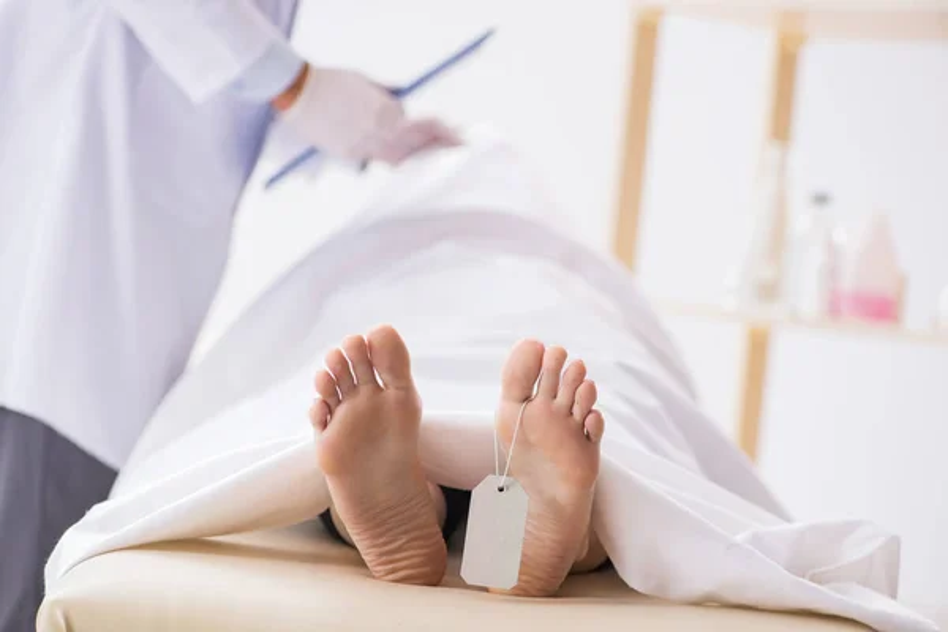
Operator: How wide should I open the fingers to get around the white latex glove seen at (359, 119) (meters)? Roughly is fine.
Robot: 0.09
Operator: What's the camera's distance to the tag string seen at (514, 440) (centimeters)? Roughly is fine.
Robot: 150
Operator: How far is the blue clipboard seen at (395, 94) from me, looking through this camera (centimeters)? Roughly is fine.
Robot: 225
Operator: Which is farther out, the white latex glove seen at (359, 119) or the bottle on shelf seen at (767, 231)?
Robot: bottle on shelf
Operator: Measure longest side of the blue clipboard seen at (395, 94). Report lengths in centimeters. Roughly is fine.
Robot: 33
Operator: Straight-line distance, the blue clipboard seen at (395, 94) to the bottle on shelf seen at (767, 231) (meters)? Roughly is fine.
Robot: 0.98
